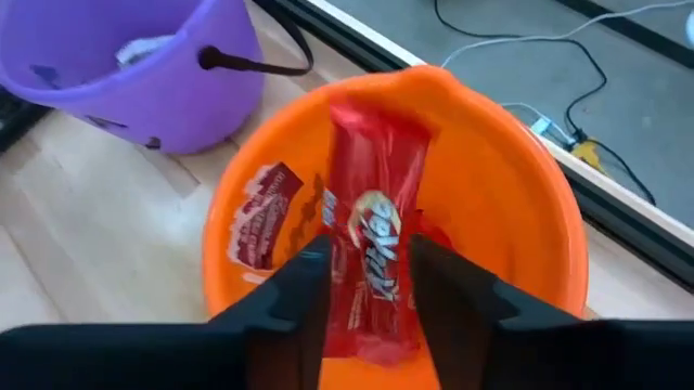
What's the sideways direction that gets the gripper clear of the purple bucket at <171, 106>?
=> right
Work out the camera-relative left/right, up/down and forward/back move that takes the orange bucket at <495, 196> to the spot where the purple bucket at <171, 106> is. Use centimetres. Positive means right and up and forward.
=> [-20.2, 6.2, 5.6]
